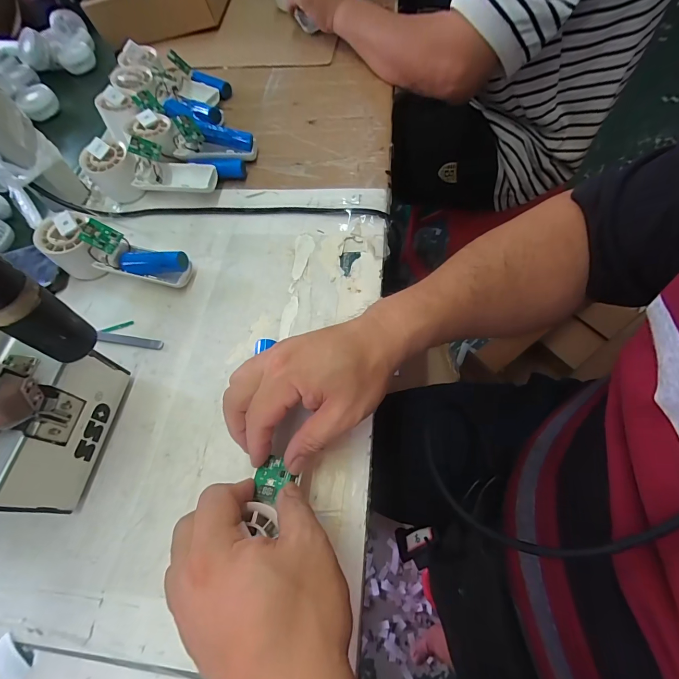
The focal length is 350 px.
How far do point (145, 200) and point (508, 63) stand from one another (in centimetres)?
51.0

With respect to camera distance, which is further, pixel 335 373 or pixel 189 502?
pixel 189 502

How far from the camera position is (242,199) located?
0.453 m

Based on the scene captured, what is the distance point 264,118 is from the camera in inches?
21.10

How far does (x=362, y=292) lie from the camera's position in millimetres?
373

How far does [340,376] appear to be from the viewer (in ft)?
0.768

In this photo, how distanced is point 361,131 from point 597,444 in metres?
0.468

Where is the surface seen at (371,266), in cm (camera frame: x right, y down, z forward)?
(3.5, -7.9, 38.5)

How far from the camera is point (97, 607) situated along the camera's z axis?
0.861 feet

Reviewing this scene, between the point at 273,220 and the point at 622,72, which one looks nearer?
the point at 273,220

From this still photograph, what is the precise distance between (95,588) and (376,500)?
314 millimetres

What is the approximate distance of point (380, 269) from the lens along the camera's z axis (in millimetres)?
383

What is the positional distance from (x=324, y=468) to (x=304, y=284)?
19.3cm

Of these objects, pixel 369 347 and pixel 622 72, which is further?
pixel 622 72

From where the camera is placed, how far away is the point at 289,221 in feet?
1.400

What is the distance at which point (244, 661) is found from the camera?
0.159 meters

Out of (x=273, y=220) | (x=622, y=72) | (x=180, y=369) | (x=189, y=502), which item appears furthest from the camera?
(x=622, y=72)

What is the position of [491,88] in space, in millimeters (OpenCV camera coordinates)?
(253, -417, 596)

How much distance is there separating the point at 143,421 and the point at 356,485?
207 millimetres

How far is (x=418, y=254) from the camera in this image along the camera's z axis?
125.0 cm

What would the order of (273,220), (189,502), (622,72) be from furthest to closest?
(622,72) > (273,220) > (189,502)

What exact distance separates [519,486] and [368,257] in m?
0.267

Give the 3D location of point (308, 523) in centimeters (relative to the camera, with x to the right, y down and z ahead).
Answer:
(-1.9, 11.2, 20.9)
